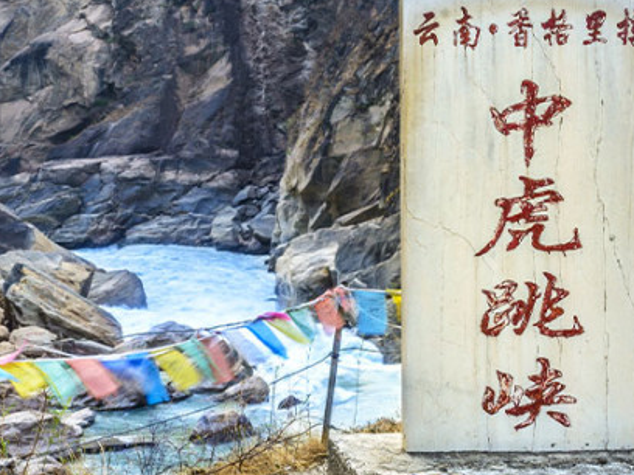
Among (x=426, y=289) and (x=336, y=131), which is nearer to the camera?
(x=426, y=289)

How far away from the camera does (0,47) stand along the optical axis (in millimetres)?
37498

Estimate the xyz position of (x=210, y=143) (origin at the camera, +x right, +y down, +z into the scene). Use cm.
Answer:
(-390, -343, 3292)

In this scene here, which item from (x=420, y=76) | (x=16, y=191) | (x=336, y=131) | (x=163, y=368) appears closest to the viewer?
(x=420, y=76)

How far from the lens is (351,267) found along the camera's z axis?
18.8 meters

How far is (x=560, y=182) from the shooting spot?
161 inches

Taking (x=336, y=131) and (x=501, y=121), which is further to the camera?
(x=336, y=131)

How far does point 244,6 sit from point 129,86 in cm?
534

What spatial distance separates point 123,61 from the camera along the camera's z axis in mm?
34988

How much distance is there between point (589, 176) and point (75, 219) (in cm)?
2866

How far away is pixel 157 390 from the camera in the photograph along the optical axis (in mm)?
5757

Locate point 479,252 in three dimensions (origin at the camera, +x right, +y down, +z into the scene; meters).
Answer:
(0.70, 0.06, 4.08)

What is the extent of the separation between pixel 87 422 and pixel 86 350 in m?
3.89

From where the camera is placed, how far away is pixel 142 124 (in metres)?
33.5

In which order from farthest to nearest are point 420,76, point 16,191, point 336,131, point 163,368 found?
point 16,191 → point 336,131 → point 163,368 → point 420,76

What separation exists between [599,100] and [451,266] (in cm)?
96

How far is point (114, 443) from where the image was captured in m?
10.4

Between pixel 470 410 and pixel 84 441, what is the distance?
6.69m

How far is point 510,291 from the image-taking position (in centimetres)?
412

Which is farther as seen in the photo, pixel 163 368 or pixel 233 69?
pixel 233 69

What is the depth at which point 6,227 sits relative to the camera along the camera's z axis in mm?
23094

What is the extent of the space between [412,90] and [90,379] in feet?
7.98

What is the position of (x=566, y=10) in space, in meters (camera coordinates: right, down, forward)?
(1.08, -1.00, 4.11)
